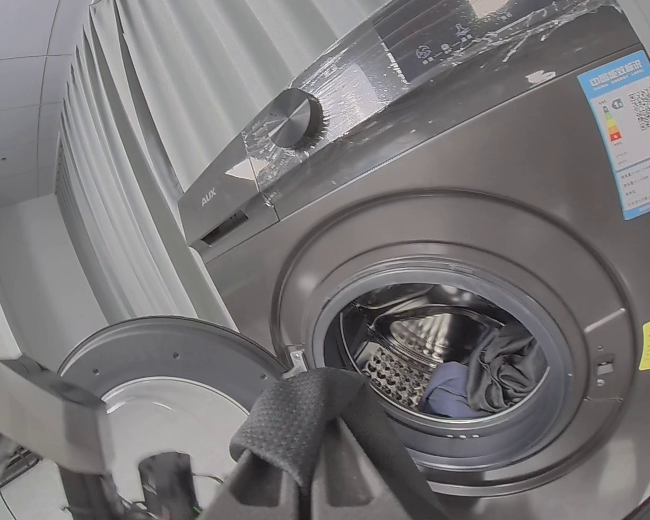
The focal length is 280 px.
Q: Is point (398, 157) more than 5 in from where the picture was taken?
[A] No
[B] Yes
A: [B] Yes
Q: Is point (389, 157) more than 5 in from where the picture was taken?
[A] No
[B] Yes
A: [B] Yes
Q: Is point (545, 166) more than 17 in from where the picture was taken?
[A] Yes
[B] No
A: [B] No
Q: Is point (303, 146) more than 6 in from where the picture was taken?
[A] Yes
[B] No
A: [A] Yes
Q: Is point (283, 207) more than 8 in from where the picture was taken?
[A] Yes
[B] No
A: [A] Yes
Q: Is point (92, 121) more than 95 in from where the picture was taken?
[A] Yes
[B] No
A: [B] No
